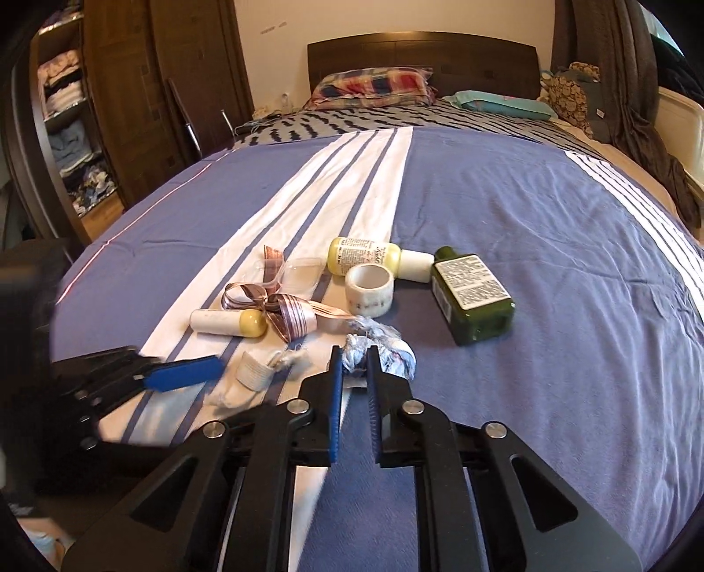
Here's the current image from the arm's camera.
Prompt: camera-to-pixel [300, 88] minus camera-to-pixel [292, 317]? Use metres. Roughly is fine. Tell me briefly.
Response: Measured from the camera, pixel [300, 88] sits behind pixel [292, 317] by 1.33 m.

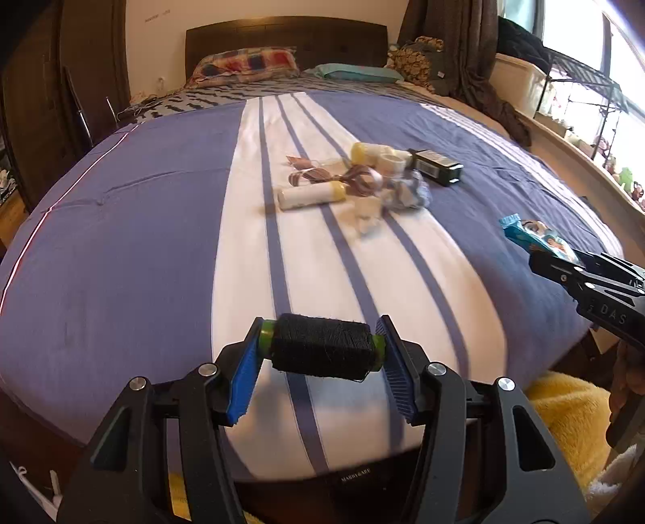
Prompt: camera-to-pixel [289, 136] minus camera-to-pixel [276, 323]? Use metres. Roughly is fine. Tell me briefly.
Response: Measured from the camera, pixel [289, 136] sits behind pixel [276, 323] by 0.28 m.

